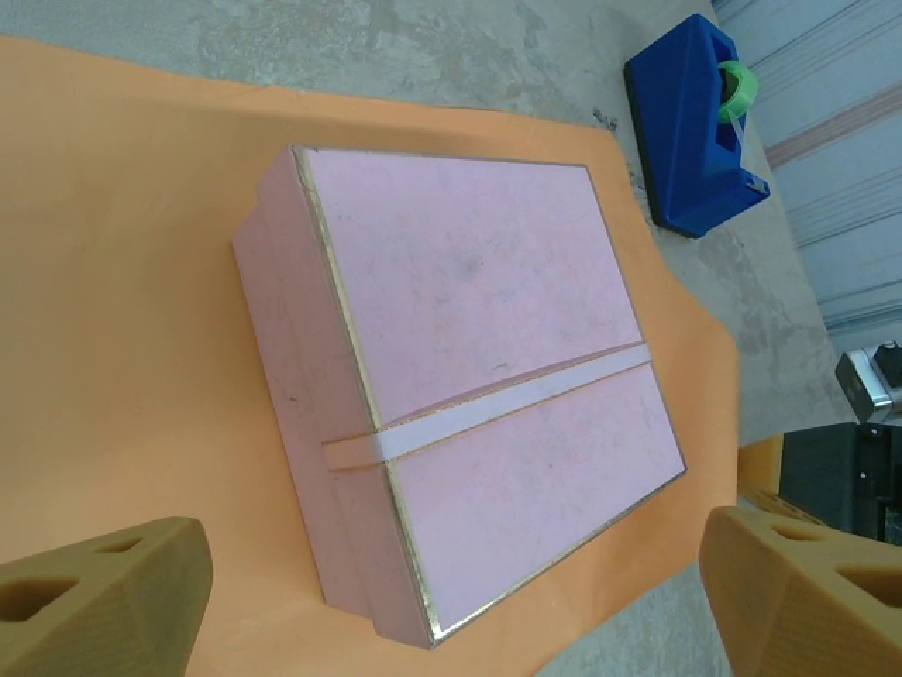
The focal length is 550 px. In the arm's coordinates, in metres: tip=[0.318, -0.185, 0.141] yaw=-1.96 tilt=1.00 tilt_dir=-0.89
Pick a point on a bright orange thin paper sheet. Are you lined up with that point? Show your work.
Bright orange thin paper sheet: pixel (136, 419)
Where the gripper would land, going straight down: (228, 541)
Gap right in the image ≈ -0.037 m
Gap up in the image ≈ 0.037 m
Image right, in the arm's axes = (cos(yaw), sin(yaw)) = (cos(-1.96), sin(-1.96)) = (-0.379, -0.925)
Image up, in the arm's axes = (-sin(yaw), cos(yaw)) = (0.925, -0.379)
Move = gap right * image right + gap up * image up = -0.037 * (-0.379, -0.925) + 0.037 * (0.925, -0.379) = (0.048, 0.020) m
Target = tip + move = (0.318, -0.185) + (0.048, 0.020) = (0.366, -0.165) m
Distance to move = sqrt(0.048^2 + 0.020^2) = 0.052 m
Lined up (within 0.02 m)? 0.052 >= 0.02, so no
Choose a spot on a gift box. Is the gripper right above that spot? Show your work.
Gift box: pixel (440, 303)
Where the gripper would land, going straight down: (228, 541)
Gap right in the image ≈ 0.035 m
Gap up in the image ≈ 0.073 m
Image right, in the arm's axes = (cos(yaw), sin(yaw)) = (cos(-1.96), sin(-1.96)) = (-0.379, -0.925)
Image up, in the arm's axes = (-sin(yaw), cos(yaw)) = (0.925, -0.379)
Move = gap right * image right + gap up * image up = 0.035 * (-0.379, -0.925) + 0.073 * (0.925, -0.379) = (0.054, -0.060) m
Target = tip + move = (0.318, -0.185) + (0.054, -0.060) = (0.372, -0.245) m
Distance to move = sqrt(0.054^2 + (-0.060)^2) = 0.081 m
Lined up (within 0.02 m)? 0.081 >= 0.02, so no
